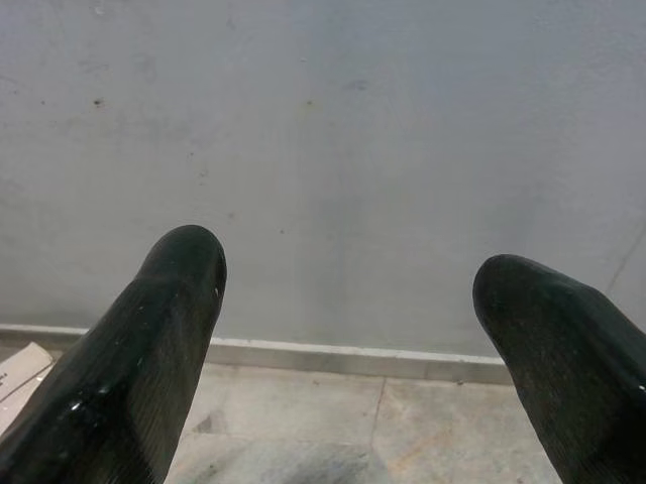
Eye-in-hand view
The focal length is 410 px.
what's the real distance the pale skirting strip near (333, 354) to point (517, 456)
Tell me briefly.
~42.1 cm

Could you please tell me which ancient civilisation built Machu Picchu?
Machu Picchu was built by the Inca.

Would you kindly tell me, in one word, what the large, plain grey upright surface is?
Wall

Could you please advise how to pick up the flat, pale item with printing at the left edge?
Gently, by its edge

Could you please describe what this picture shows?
Two dark gripper fingers reach towards a plain grey wall with a pale skirting strip above a stone-like tiled floor, and part of a flat, pale item with printing is at the lower left.

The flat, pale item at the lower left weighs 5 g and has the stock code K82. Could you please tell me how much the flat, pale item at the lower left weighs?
5 g

Is the pale skirting strip near (333, 354) less than 40 cm out from the lens? Reply YES or NO.
NO

